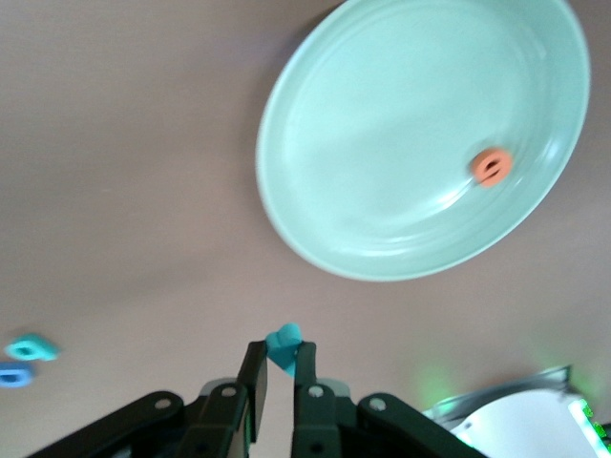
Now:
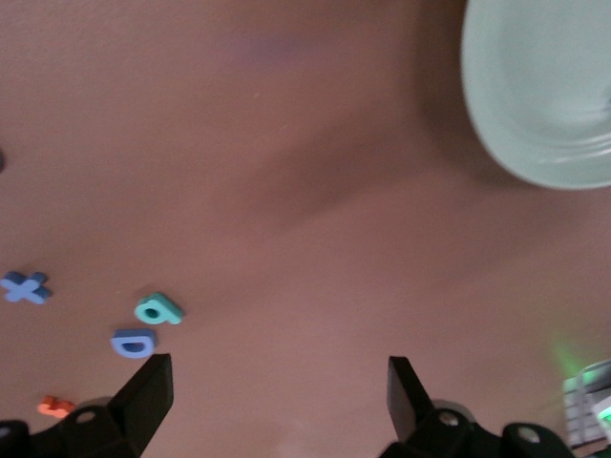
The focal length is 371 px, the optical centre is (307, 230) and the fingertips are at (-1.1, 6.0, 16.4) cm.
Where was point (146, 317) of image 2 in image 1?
[18, 355]
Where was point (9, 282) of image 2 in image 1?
out of view
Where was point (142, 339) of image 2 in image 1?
[16, 372]
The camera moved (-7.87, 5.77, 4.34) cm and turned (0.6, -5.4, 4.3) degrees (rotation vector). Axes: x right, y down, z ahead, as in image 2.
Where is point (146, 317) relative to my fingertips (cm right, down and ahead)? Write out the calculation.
Same point in image 1: (18, 355)
Lens distortion: small
With the camera's turn undone = (18, 355) rotated by (-0.6, 5.4, -4.3) degrees = (79, 370)
Disparity in x = 79 − 146 = -67 px
Pixels from centre = 79 − 307 = -228 px
Depth = (focal length × move right − pixels from centre × move ahead) ÷ disparity = (371 × (-7.87) − (-228) × 4.34) ÷ (-67) = (-2919.77 − (-989.52)) ÷ (-67) = -1930.25 ÷ (-67) = 28.8 cm
Right of the camera ≈ -12.6 cm
Down from the camera ≈ 6.9 cm
Offset = (right, down, depth) − fingertips = (-12.6, 6.9, 28.8) − (-1.1, 6.0, 16.4) = (-11.5, 0.9, 12.4) cm
Would the fingertips close on that exact spot? no
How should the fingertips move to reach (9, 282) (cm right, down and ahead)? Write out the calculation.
Same point in image 1: out of view, so can't triangulate
Depth ≈ 25.3 cm
Right of the camera ≈ -20.7 cm
Down from the camera ≈ 3.6 cm
Offset = (right, down, depth) − fingertips = (-20.7, 3.6, 25.3) − (-1.1, 6.0, 16.4) = (-19.6, -2.4, 8.9) cm
Would the fingertips close on that exact spot? no
